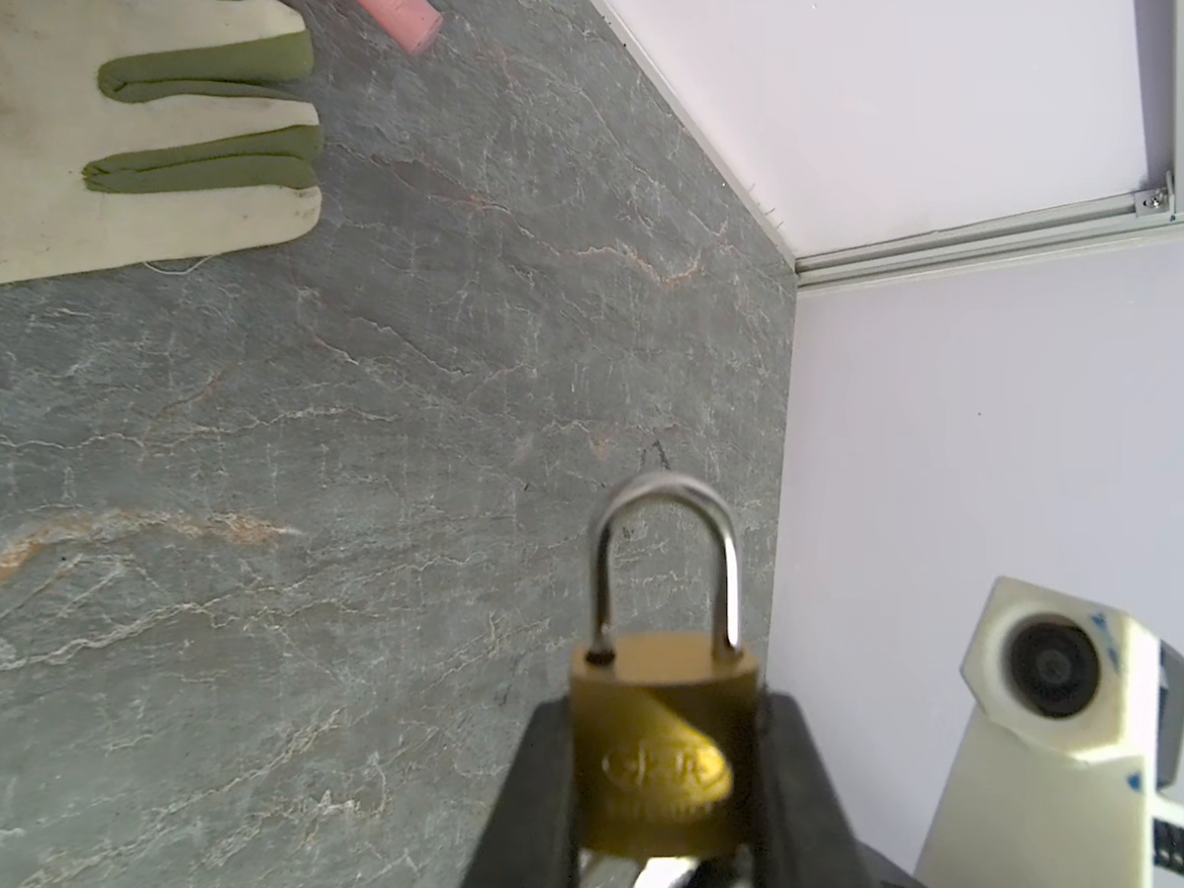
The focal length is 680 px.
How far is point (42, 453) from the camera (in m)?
0.239
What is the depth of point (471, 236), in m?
0.409
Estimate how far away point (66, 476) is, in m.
0.244
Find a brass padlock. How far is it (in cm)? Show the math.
Pixel: (660, 690)
Opposite edges: (572, 665), (758, 665)
Size in pixels = 758 - 572 = 186 px
Actual size ≈ 2.4 cm
Depth = focal length * actual size / size in pixels = 680 * 2.4 / 186 = 8.8 cm
